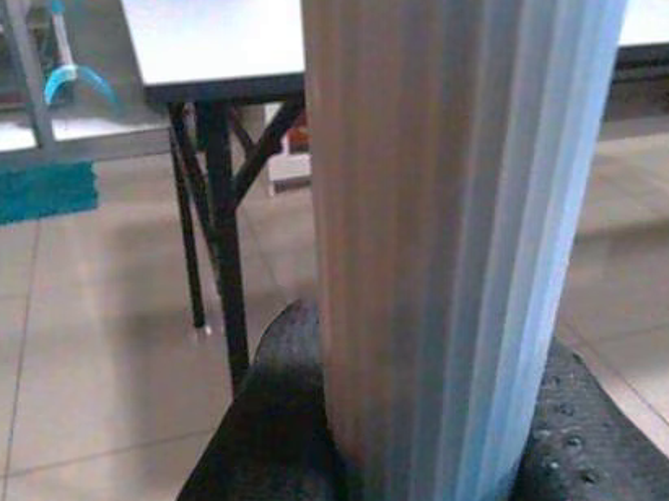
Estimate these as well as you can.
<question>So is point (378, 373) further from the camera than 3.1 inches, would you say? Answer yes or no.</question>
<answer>no</answer>
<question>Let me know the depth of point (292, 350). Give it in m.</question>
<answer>0.077 meters</answer>
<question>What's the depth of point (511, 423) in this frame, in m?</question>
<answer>0.061 meters</answer>
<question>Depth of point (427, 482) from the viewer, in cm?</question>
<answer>6.2 centimeters</answer>
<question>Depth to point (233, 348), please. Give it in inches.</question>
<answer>28.6 inches</answer>
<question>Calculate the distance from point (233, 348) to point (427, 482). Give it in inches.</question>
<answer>26.8 inches</answer>
